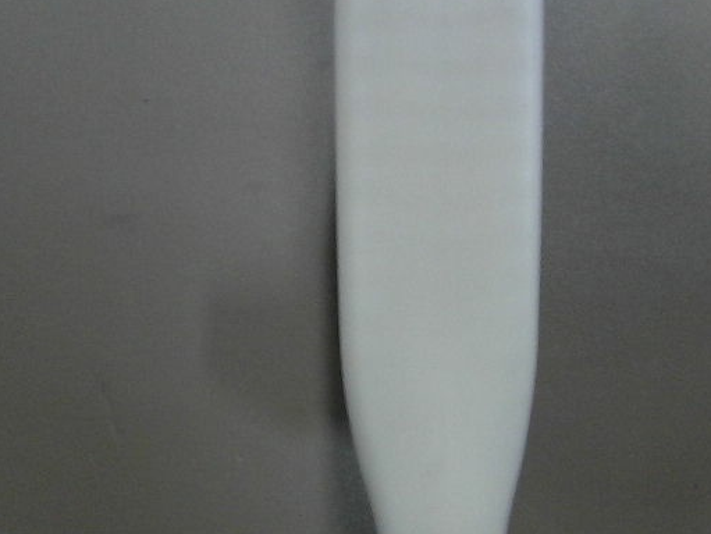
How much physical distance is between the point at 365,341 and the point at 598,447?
0.144 metres

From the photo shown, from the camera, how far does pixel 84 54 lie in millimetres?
224

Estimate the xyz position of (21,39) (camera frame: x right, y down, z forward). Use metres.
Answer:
(-0.117, -0.080, 0.226)

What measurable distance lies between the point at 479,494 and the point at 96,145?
18.7 centimetres

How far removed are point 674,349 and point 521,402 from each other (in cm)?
13.5

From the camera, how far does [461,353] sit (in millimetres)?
91

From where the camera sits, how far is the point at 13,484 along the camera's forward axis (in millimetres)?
229

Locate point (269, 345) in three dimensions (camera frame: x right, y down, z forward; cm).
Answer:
(-2.9, 2.6, 21.8)

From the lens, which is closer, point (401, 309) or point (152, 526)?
point (401, 309)

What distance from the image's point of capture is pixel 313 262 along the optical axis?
0.216 meters

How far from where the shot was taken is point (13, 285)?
0.749 feet

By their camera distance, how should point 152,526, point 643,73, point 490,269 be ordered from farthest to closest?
1. point 152,526
2. point 643,73
3. point 490,269

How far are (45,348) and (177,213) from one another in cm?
6.6

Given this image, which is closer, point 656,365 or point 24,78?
point 656,365

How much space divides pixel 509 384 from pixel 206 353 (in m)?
0.149

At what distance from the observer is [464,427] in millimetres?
89

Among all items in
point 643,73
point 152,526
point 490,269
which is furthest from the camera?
point 152,526

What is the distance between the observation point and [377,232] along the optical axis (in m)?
0.095

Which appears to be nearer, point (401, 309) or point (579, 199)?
point (401, 309)

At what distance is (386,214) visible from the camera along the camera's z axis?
0.095 m

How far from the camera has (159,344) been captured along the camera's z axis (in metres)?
0.223

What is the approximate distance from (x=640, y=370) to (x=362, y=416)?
0.469ft

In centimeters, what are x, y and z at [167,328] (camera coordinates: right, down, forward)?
(-6.4, 2.1, 22.2)
